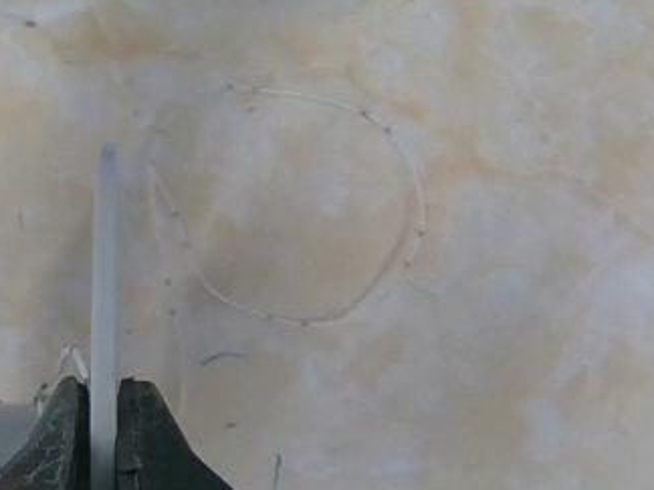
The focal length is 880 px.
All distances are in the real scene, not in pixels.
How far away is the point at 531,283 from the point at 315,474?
0.120m

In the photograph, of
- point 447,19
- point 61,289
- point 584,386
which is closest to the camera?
point 61,289

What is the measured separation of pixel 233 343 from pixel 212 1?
0.154 metres

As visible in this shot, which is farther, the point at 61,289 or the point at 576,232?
the point at 576,232

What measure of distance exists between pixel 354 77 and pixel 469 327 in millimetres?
118

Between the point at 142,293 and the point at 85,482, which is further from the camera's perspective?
the point at 142,293

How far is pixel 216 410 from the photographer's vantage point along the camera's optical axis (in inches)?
14.02

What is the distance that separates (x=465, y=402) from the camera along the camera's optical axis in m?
0.372

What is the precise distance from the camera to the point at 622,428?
37.9 cm

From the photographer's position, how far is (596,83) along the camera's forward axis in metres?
0.410

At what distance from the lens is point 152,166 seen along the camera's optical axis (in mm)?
374

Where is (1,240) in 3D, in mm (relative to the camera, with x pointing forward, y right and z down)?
(357, -139, -2)

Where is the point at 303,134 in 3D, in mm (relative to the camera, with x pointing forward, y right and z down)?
(386, -12, -48)

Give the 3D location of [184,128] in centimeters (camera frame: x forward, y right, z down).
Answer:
(37.9, -6.3, -5.1)

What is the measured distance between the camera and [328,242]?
37.8 centimetres

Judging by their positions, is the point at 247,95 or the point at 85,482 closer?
the point at 85,482

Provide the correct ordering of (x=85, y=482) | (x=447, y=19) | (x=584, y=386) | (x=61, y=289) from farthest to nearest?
(x=447, y=19) → (x=584, y=386) → (x=61, y=289) → (x=85, y=482)

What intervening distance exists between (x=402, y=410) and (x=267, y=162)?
0.118m

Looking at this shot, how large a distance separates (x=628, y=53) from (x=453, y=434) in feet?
0.601

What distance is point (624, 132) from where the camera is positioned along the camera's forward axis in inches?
16.01

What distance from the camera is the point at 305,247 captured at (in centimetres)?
37.6

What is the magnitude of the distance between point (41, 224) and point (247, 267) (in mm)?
90

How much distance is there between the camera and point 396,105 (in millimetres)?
395
